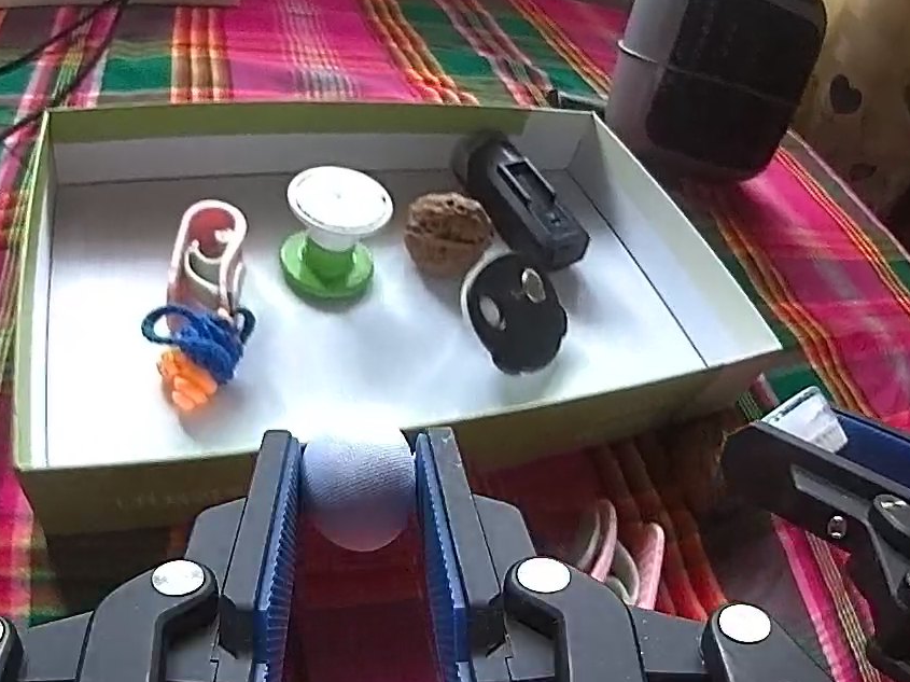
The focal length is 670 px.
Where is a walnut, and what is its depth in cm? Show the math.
Position in the image: (446, 233)
Endpoints: (415, 264), (471, 199)
Span in the image = sqrt((471 - 415)**2 + (264 - 199)**2) = 86 px
Real span ~ 3.1 cm
Depth = focal length * real span / span in the image = 670 * 3.1 / 86 = 24.2 cm
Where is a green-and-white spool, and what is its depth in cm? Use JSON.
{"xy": [333, 233], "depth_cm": 20.5}
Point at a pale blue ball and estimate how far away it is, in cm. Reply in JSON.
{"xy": [354, 502], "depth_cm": 10.8}
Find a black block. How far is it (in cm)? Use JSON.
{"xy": [525, 195], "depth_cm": 25.6}
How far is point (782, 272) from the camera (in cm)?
30.3
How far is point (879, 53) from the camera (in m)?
0.591
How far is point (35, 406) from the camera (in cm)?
15.7
